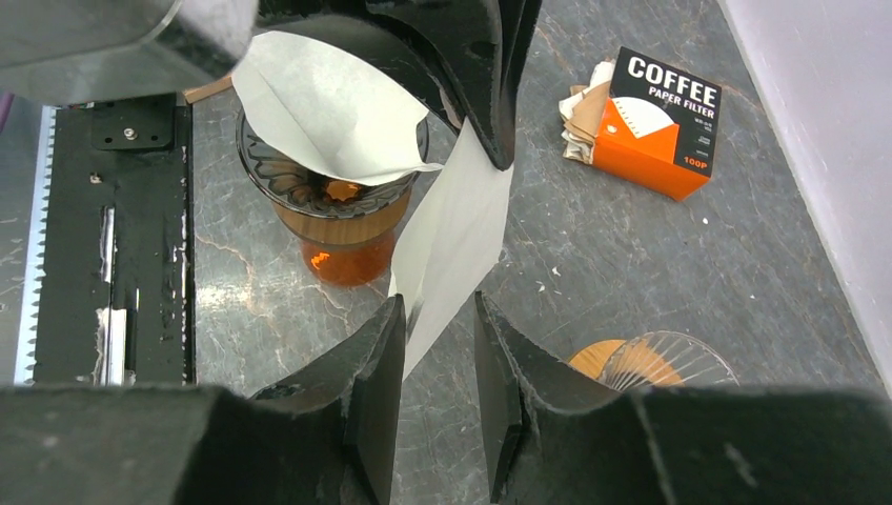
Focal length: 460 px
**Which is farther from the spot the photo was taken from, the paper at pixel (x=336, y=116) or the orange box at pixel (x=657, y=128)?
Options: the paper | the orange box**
the orange box

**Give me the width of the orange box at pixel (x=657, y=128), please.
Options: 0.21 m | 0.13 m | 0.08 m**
0.13 m

